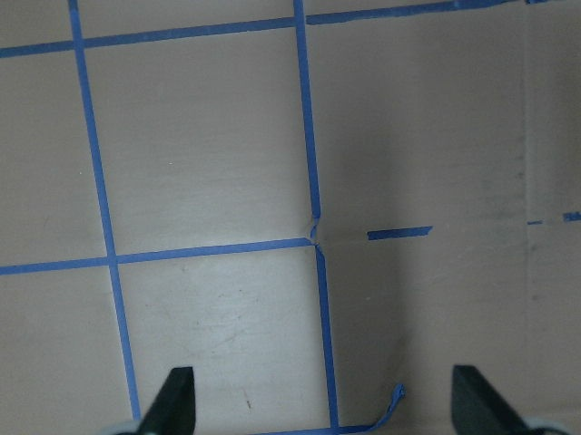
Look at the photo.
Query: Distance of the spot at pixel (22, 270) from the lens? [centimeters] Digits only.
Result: 49.3
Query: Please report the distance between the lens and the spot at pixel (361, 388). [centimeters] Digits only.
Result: 51.1
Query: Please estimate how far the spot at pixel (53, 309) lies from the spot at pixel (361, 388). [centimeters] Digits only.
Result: 38.3
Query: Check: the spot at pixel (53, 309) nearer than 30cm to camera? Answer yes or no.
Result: no
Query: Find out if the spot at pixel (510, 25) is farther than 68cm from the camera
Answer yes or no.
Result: no
